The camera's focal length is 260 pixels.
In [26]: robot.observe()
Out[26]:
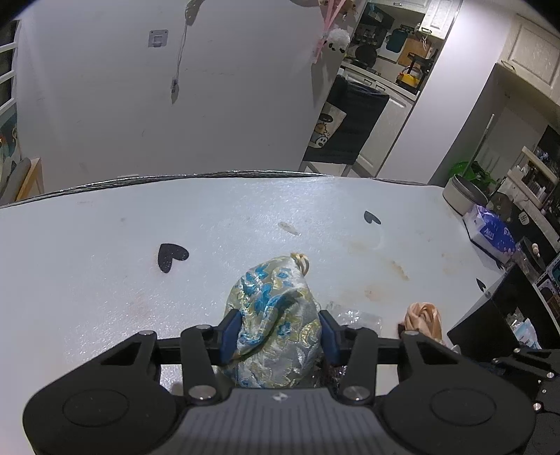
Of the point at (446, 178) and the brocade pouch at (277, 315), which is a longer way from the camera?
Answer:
point at (446, 178)
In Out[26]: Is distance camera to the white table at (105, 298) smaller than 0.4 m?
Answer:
Yes.
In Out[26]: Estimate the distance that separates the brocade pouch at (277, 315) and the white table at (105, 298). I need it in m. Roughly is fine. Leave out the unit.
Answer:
0.13
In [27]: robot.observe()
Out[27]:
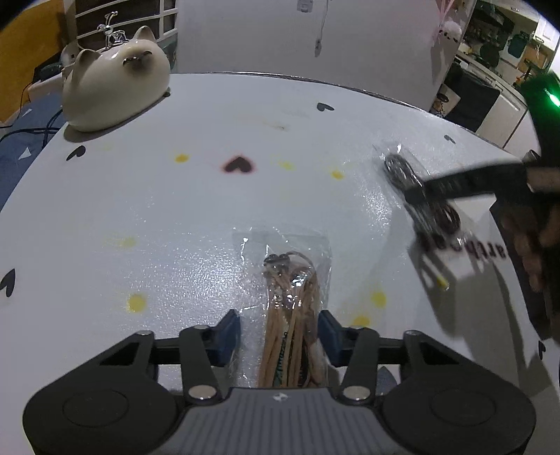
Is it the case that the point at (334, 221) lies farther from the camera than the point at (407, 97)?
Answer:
No.
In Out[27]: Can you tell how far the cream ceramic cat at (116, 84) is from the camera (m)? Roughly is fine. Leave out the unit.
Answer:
0.23
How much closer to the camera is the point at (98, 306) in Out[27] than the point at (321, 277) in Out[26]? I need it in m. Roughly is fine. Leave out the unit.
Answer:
0.08
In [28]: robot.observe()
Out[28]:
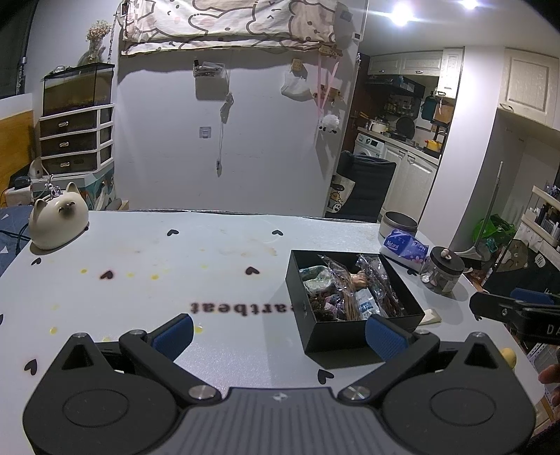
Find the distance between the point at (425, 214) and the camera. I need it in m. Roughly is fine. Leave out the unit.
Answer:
1.96
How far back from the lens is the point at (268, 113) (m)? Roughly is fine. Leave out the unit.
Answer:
1.10
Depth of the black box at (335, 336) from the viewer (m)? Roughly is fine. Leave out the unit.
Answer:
0.36
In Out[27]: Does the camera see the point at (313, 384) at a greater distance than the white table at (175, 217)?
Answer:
No.
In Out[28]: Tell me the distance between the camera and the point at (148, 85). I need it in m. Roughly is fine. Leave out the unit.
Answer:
0.90
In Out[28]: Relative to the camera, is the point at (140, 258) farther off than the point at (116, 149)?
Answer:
No.
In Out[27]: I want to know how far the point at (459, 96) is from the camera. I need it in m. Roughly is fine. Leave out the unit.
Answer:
0.88
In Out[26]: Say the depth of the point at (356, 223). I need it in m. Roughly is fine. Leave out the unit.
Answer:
0.32
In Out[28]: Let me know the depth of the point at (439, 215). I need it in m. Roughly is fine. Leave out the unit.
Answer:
1.78
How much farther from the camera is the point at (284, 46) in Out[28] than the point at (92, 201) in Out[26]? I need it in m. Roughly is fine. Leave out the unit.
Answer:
0.67
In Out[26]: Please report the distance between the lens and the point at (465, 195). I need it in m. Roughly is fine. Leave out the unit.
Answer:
0.47
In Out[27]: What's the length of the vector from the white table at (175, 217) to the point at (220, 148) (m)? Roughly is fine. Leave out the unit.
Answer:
0.10
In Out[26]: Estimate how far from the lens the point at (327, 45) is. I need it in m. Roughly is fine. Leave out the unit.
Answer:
0.69
